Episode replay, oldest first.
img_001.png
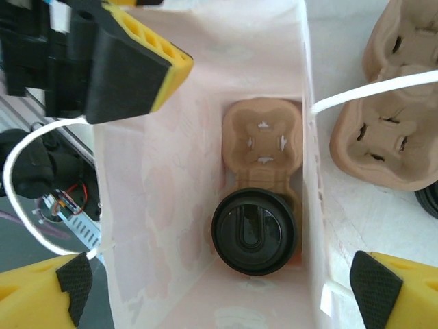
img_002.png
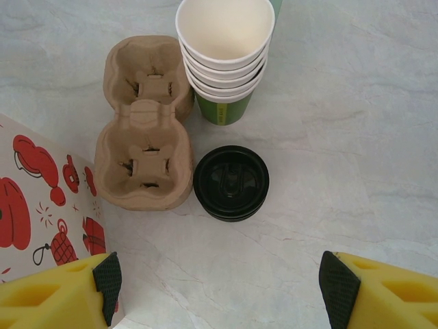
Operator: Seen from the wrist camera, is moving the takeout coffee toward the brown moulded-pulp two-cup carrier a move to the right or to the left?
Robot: left
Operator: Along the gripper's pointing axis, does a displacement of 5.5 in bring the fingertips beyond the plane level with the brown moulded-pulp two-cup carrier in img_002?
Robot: No.
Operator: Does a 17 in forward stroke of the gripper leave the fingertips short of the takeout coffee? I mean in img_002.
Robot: No.
